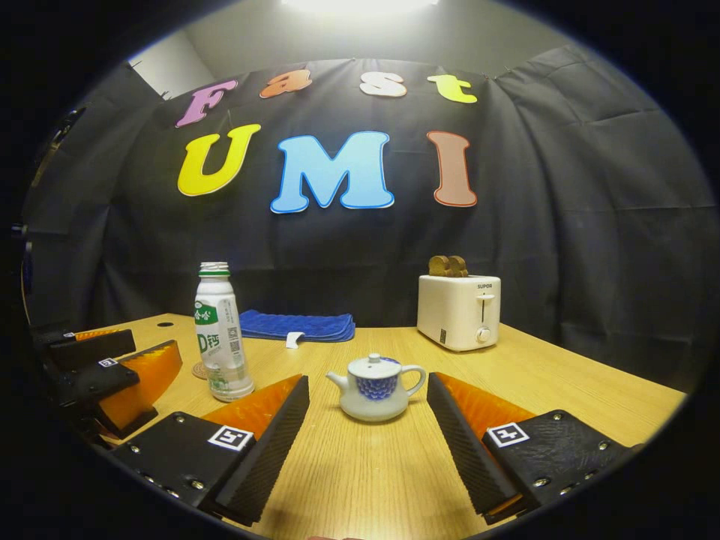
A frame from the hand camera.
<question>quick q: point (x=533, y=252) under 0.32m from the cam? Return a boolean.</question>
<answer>false</answer>
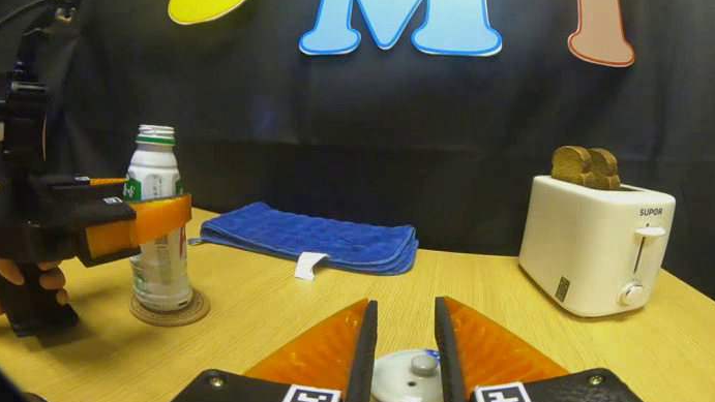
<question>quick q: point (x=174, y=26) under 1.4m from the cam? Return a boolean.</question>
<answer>true</answer>
